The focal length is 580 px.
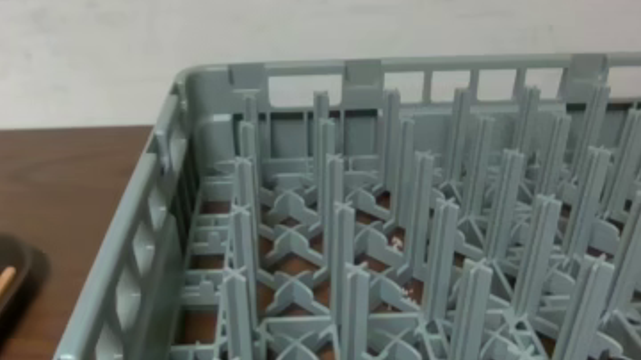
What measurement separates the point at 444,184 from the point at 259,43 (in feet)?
0.77

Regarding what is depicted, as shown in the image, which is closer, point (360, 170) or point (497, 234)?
point (497, 234)

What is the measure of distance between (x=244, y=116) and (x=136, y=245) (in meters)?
0.20

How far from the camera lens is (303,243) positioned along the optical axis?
0.39m

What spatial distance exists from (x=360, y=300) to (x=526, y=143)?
25.8cm

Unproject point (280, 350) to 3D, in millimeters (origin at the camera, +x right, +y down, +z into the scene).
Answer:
(-22, 93, 312)

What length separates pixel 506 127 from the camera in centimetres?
46.6

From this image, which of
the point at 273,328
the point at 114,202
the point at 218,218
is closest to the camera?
the point at 273,328

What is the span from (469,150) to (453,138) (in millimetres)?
26

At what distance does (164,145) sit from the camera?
35.6 cm

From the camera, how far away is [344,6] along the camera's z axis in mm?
555

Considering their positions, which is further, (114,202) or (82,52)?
(82,52)

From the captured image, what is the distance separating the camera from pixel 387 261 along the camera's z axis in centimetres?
38.7

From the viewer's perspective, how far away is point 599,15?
1.868 ft

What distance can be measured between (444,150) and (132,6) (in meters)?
0.32

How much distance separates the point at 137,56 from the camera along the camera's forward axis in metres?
0.57

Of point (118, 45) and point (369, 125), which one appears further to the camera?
point (118, 45)

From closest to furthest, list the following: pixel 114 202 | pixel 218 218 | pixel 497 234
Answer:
pixel 497 234
pixel 218 218
pixel 114 202

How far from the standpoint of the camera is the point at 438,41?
576 mm

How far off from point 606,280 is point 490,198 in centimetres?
19.3

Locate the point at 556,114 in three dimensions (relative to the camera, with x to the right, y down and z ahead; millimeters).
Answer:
(172, -47, 431)

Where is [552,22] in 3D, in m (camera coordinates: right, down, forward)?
(0.223, -0.151, 0.571)

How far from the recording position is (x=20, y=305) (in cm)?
36.1
